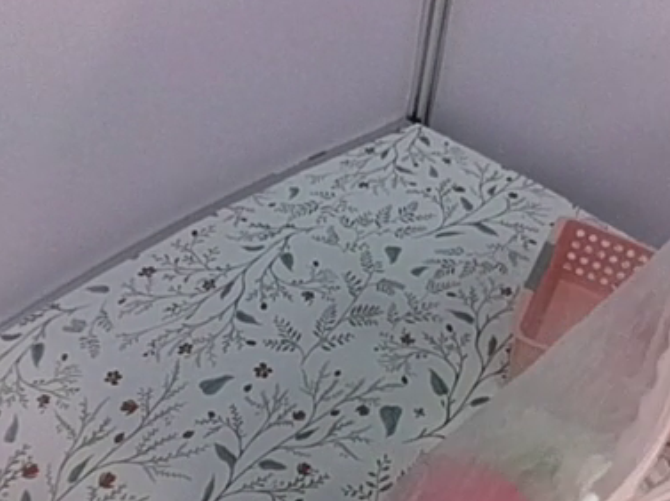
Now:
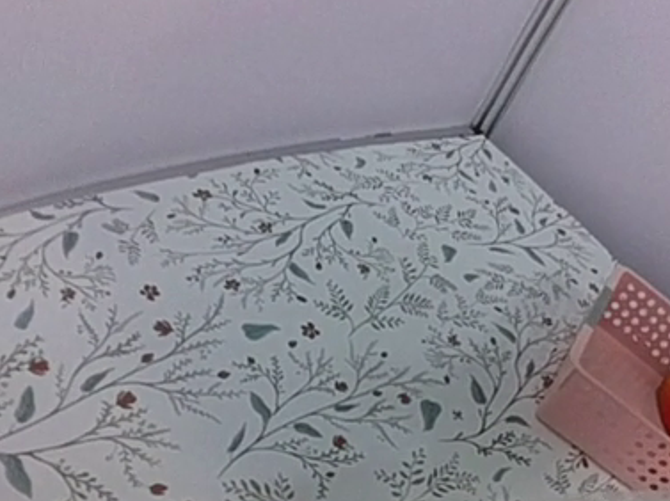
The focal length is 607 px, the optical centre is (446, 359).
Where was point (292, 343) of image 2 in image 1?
[247, 387]
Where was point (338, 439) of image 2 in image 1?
[302, 466]
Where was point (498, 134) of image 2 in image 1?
[435, 116]
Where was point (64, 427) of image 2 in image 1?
out of view
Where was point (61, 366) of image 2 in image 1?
[48, 466]
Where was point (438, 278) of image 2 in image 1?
[384, 281]
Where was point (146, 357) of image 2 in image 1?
[118, 438]
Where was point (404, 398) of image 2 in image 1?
[362, 410]
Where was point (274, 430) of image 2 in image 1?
[241, 473]
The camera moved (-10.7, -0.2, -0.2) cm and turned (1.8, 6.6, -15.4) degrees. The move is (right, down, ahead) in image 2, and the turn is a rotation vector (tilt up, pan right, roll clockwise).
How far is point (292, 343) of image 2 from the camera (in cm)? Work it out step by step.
Same point in image 1: (247, 387)
Lens distortion: too large to triangulate
Depth ≈ 49.8 cm
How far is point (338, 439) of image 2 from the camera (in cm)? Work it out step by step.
Same point in image 1: (302, 466)
Lens distortion: small
With the camera's turn undone = (302, 466) rotated by (-1.8, -6.6, 15.4) degrees = (198, 436)
Parallax in x = 198 − 338 = -140 px
Pixels from centre = 198 − 446 = -248 px
Depth = (focal length × move right − pixels from centre × move ahead) / parallax = (607 × (-10.7) − (-248) × (-0.2)) / (-140) = (-6494.9 − 49.6) / (-140) = -6544.5 / (-140) = 46.7 cm
